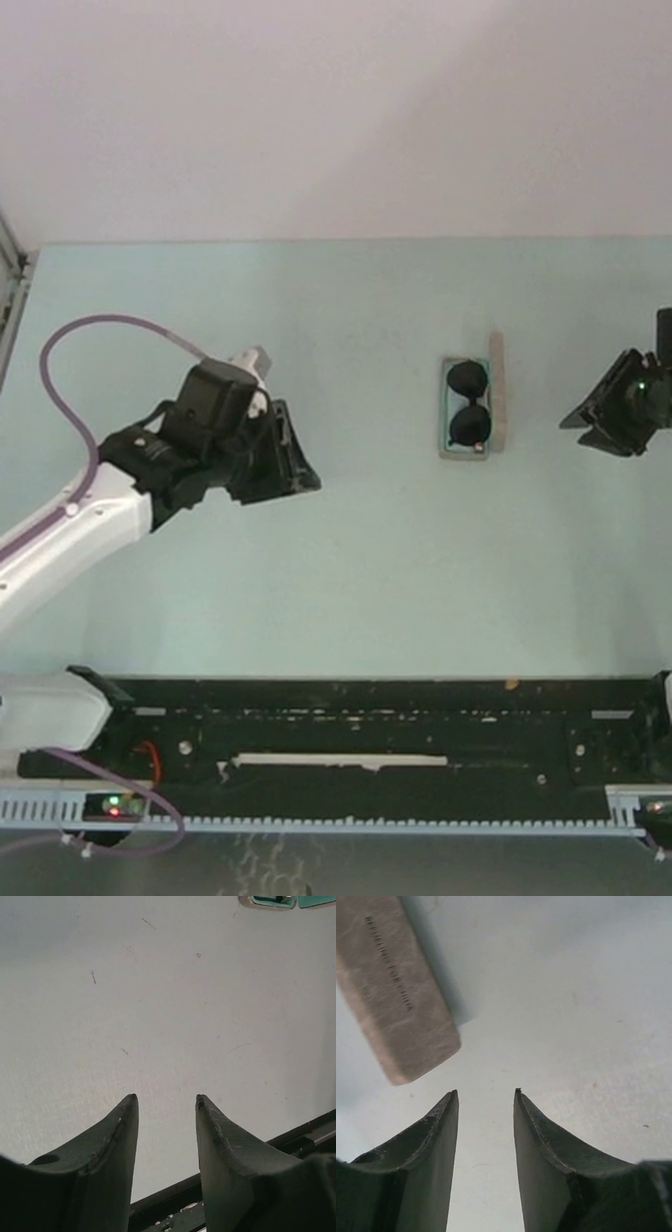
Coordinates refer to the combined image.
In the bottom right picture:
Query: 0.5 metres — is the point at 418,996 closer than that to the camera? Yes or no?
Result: yes
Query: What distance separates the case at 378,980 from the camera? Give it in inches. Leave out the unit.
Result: 7.7
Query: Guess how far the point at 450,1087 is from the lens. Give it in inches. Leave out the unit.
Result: 12.2
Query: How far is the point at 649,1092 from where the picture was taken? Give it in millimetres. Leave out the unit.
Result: 211
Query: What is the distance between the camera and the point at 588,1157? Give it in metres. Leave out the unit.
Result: 0.074
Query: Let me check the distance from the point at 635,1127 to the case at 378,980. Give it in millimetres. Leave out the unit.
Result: 210
